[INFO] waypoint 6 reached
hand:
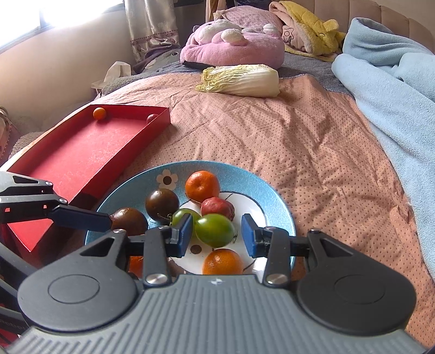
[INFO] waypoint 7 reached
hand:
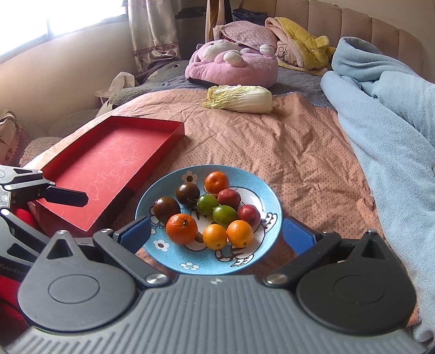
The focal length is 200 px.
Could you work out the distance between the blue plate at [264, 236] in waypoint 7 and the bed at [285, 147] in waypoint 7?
0.233 metres
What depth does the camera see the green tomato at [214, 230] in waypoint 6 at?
0.140 metres
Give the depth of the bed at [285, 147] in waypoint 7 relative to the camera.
0.421 metres
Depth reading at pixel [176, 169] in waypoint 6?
0.254 metres
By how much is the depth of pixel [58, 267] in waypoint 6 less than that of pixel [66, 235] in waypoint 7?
0.024 metres
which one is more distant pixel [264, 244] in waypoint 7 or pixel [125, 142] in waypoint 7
Pixel [125, 142] in waypoint 7
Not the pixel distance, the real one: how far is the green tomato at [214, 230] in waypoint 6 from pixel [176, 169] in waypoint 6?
0.131 metres
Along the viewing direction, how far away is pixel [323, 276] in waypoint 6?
0.052 metres
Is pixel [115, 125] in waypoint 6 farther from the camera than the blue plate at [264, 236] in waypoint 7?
Yes
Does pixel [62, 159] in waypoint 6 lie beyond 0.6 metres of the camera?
No
